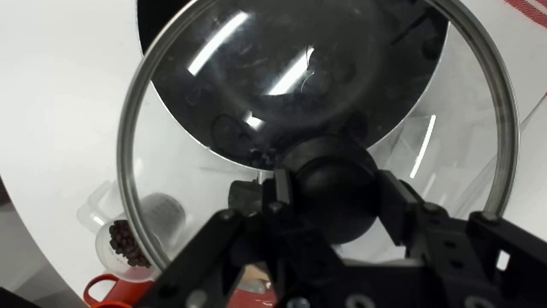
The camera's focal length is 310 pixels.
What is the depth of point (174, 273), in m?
0.09
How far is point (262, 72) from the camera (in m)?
0.19
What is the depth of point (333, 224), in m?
0.15
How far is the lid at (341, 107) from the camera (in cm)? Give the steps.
Real span ≈ 24.2 cm
Opposite edges: (118, 145), (508, 80)
Span in pixels = √((508 − 118)² + (145 − 80)²) = 395 px
Depth = focal length × real span / span in pixels = 310 × 24.2 / 395 = 19.0 cm
